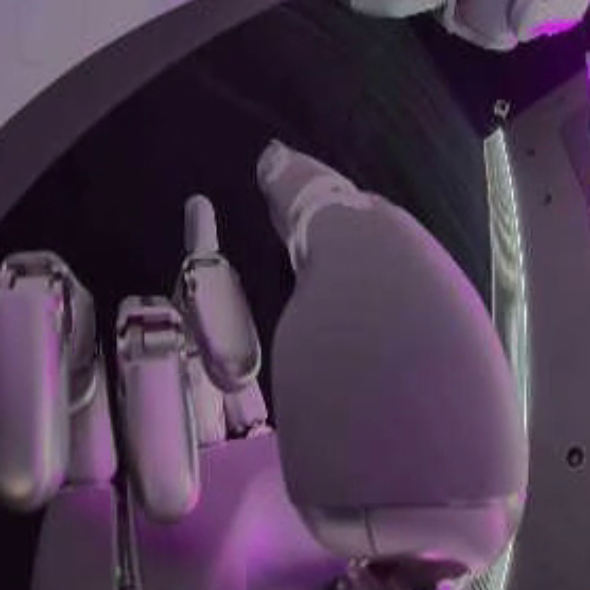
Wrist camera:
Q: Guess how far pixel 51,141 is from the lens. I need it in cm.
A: 21.3 centimetres
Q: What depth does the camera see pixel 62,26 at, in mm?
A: 130 millimetres
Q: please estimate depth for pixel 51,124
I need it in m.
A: 0.197 metres
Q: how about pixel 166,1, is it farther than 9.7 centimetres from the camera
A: yes
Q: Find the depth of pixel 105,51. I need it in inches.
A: 8.0 inches
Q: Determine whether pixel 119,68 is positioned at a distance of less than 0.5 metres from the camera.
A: yes
